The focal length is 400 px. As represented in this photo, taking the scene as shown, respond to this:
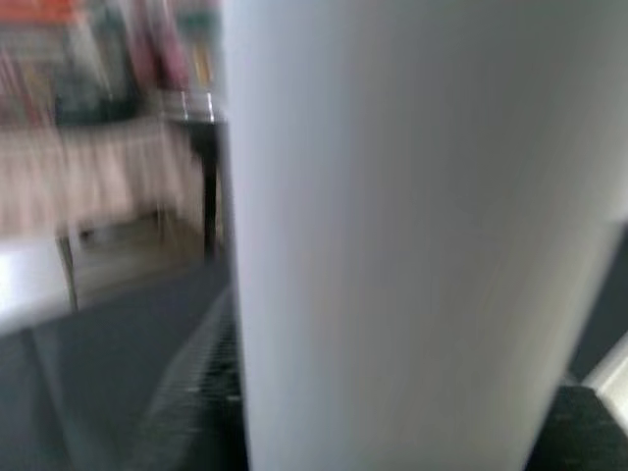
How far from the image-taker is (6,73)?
79.2cm

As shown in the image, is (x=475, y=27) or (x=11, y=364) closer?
(x=475, y=27)

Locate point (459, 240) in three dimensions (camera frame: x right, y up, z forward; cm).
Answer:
(1.6, -0.1, 4.4)

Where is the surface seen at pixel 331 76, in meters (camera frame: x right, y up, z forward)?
(0.001, 0.015, 0.039)

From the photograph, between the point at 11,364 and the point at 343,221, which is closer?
the point at 343,221

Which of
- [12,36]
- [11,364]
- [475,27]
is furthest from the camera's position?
[12,36]

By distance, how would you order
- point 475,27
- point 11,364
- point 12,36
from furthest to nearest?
point 12,36 → point 11,364 → point 475,27

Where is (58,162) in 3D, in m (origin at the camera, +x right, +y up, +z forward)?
(-0.582, 0.160, 0.887)

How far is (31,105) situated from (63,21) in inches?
7.35

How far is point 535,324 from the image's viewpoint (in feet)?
0.166

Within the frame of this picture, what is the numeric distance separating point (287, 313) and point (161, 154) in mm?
1071

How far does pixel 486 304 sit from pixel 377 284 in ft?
0.044

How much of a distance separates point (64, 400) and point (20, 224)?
82.0 cm

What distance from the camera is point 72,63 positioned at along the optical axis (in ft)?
2.782

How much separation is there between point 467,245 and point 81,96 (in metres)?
1.039

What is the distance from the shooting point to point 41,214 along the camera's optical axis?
90.9 centimetres

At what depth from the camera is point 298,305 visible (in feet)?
0.165

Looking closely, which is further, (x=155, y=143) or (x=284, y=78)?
(x=155, y=143)

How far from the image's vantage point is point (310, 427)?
0.190 feet

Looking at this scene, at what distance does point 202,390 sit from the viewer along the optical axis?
0.064 m

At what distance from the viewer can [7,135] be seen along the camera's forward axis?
2.686 feet

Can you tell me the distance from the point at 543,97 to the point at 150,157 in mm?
1082

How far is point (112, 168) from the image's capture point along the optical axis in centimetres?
95.7
